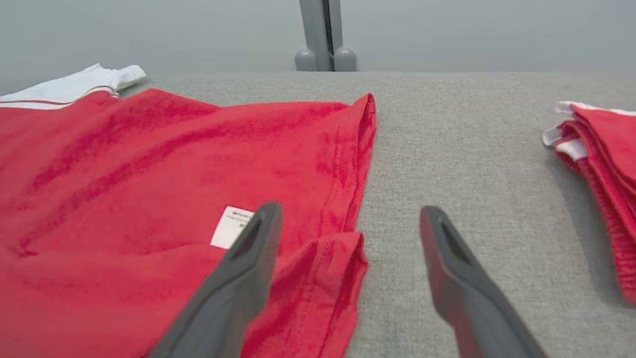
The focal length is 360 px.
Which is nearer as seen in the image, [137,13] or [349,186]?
[349,186]

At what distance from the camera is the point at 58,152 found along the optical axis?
0.899 feet

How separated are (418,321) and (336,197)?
0.285 ft

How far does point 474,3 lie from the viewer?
537 mm

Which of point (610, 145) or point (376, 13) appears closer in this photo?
point (610, 145)

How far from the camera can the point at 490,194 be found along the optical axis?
21.8 centimetres

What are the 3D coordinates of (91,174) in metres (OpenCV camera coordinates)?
(-0.155, -0.003, 0.257)

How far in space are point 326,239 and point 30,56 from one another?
88.7 cm

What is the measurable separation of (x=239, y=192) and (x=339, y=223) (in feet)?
0.224

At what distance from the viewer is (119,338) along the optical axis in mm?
156

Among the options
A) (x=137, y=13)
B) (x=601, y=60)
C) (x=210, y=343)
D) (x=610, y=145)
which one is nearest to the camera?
(x=210, y=343)

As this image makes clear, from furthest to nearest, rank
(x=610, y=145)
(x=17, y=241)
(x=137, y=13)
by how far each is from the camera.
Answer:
(x=137, y=13)
(x=17, y=241)
(x=610, y=145)

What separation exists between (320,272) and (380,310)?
0.043 m

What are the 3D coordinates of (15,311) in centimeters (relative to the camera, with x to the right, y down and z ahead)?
(-15.0, 6.6, 18.3)

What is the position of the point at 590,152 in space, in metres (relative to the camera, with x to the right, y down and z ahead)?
(0.155, -0.016, 0.188)

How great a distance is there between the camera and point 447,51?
0.601 metres

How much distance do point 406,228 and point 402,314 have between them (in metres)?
0.052

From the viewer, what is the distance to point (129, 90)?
1.249 feet

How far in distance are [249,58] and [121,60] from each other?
10.20 inches

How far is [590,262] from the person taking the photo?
0.583 feet

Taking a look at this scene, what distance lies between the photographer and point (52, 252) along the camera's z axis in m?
0.208

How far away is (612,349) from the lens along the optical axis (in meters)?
0.148

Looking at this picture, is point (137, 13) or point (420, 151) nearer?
point (420, 151)
